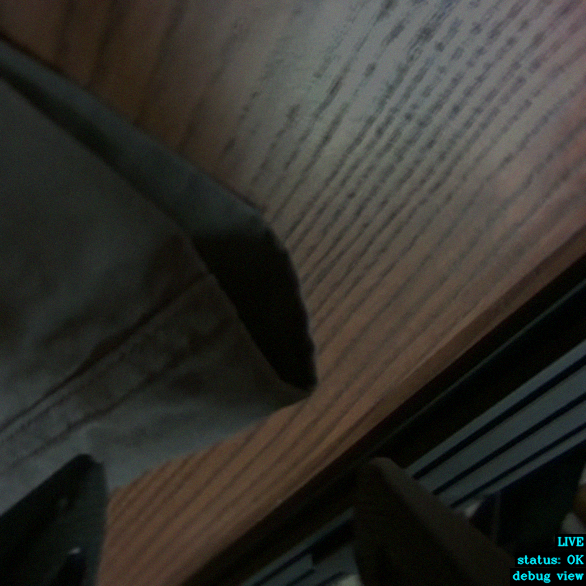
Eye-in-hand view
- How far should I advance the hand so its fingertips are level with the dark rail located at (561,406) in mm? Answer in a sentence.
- Counting only the direction the gripper points, the dark rail located at (561,406) is ahead of the jaw tips by 64mm.
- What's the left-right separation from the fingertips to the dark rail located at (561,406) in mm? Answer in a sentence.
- The lateral move that lines the hand up with the dark rail located at (561,406) is 104mm right.
